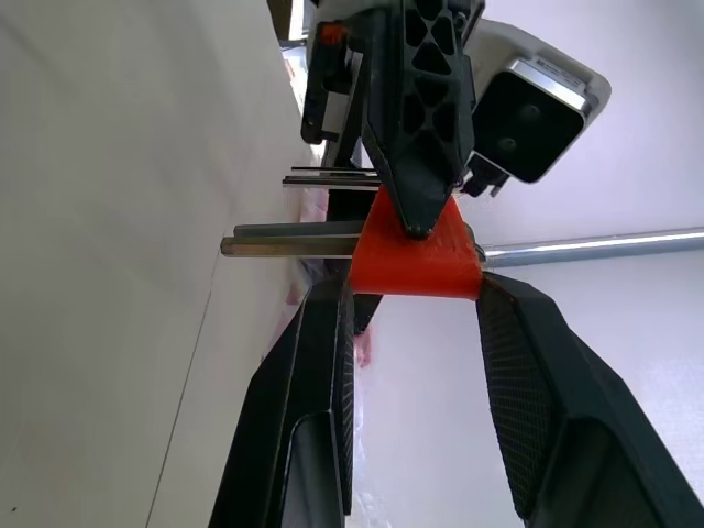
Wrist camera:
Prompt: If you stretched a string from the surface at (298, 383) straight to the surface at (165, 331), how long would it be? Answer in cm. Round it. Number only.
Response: 26

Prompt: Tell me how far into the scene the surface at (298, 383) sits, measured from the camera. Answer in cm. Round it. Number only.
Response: 6

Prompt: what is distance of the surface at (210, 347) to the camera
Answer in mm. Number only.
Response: 358

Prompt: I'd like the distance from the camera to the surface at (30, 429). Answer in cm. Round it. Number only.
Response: 18

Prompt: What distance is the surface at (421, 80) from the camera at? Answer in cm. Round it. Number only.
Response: 10

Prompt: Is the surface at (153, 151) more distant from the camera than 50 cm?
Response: No.

